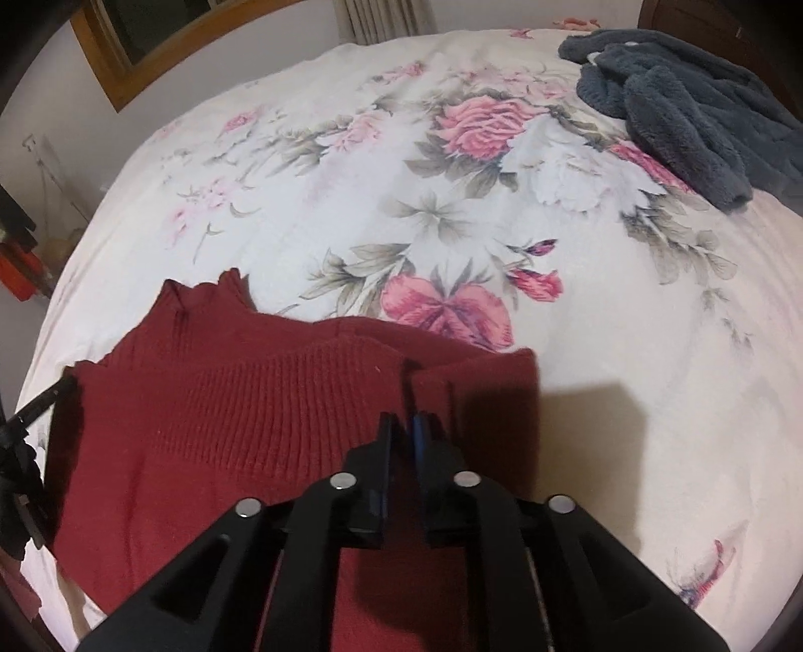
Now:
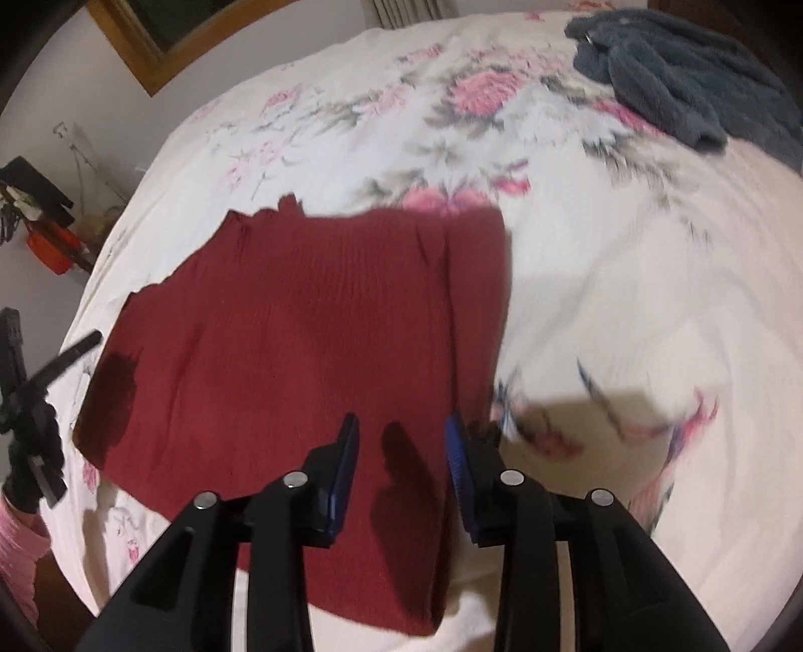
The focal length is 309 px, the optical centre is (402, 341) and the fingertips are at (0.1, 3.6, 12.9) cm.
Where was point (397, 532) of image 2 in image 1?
out of view
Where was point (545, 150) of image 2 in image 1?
[575, 223]
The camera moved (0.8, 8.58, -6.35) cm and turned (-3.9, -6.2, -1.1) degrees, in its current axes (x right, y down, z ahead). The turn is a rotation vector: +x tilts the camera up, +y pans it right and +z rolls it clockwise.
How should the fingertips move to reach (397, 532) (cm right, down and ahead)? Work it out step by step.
Same point in image 1: out of view, so can't triangulate
Estimated depth ≈ 14.0 cm
Right of the camera ≈ -0.2 cm
Down from the camera ≈ 10.0 cm
From the fingertips = (right, down, depth) - fingertips = (-0.2, 10.0, 14.0) - (0.1, 3.6, 12.9) = (-0.3, 6.4, 1.1) cm
Between the fingers? no
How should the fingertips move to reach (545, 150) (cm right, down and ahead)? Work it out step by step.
Same point in image 1: (575, 223)
Lens distortion: too large to triangulate
Estimated depth ≈ 22.2 cm
Right of the camera ≈ 13.2 cm
Down from the camera ≈ -17.7 cm
From the fingertips = (right, down, depth) - fingertips = (13.2, -17.7, 22.2) - (0.1, 3.6, 12.9) = (13.1, -21.3, 9.3) cm
Between the fingers? no
